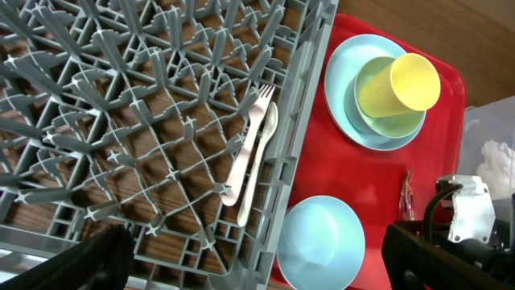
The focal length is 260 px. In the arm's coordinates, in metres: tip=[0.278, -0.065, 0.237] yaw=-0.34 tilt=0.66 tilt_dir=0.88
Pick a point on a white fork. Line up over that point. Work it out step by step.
White fork: at (250, 145)
Going straight down, the gripper lands at: (207, 202)
Error right in the picture ≈ 0.047 m
Error up in the picture ≈ 0.070 m
Picture right, in the arm's axes = (cos(yaw), sin(yaw)) = (cos(-0.34), sin(-0.34)) = (0.943, -0.333)
Picture up, in the arm's axes = (-sin(yaw), cos(yaw)) = (0.333, 0.943)
Move = error right × picture right + error up × picture up = 0.047 × (0.943, -0.333) + 0.070 × (0.333, 0.943) = (0.068, 0.050) m
Goal = tip + move = (0.278, -0.065) + (0.068, 0.050) = (0.346, -0.015) m
Distance to move = √(0.068² + 0.050²) = 0.084 m
Lined up to begin with (within 0.02 m)? 0.084 ≥ 0.02, so no
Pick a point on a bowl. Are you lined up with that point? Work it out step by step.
Bowl: at (389, 123)
Going straight down, the gripper lands at: (207, 202)
Error right in the picture ≈ 0.261 m
Error up in the picture ≈ 0.114 m
Picture right, in the arm's axes = (cos(yaw), sin(yaw)) = (cos(-0.34), sin(-0.34)) = (0.943, -0.333)
Picture up, in the arm's axes = (-sin(yaw), cos(yaw)) = (0.333, 0.943)
Move = error right × picture right + error up × picture up = 0.261 × (0.943, -0.333) + 0.114 × (0.333, 0.943) = (0.284, 0.021) m
Goal = tip + move = (0.278, -0.065) + (0.284, 0.021) = (0.562, -0.044) m
Distance to move = √(0.284² + 0.021²) = 0.285 m
Lined up (within 0.02 m)? 0.285 ≥ 0.02, so no
